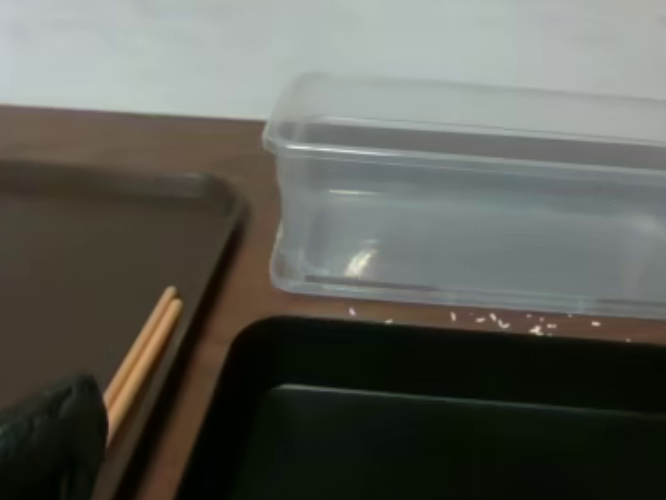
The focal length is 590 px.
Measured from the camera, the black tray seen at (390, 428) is 29.3cm away.
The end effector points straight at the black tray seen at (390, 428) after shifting 0.3cm right and 15.1cm down.
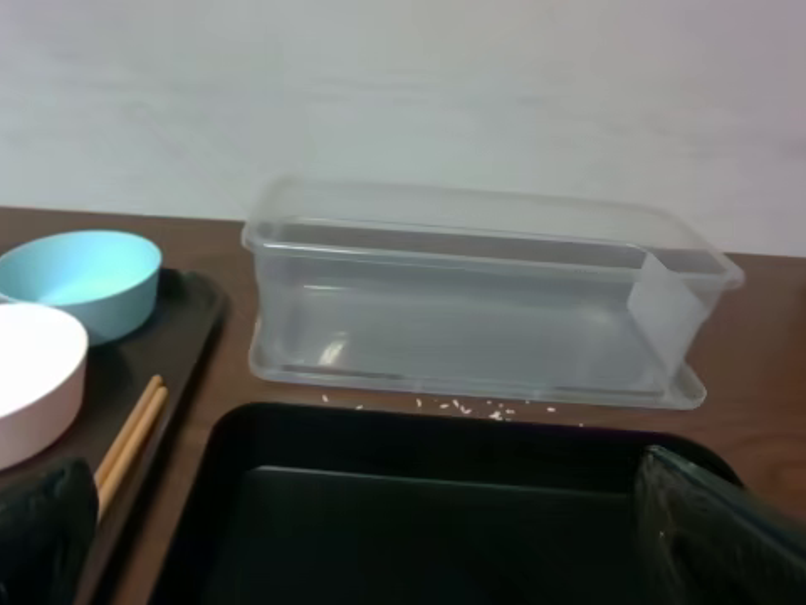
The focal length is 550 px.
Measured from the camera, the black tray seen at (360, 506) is 29.3cm away.
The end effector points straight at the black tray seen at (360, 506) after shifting 0.3cm right and 15.1cm down.
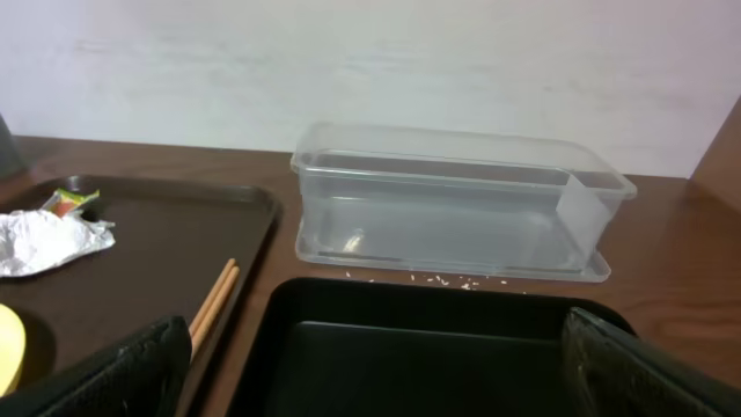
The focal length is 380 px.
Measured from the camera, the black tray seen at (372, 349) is 29.3cm away.
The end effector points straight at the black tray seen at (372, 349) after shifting 0.3cm right and 15.1cm down.
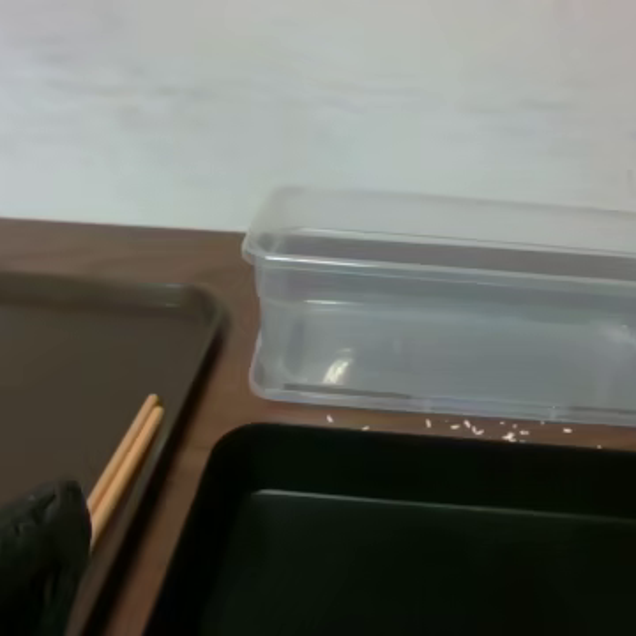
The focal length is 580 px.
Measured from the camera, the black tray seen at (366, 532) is 29.3cm away.
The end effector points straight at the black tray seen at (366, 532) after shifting 0.3cm right and 15.1cm down.
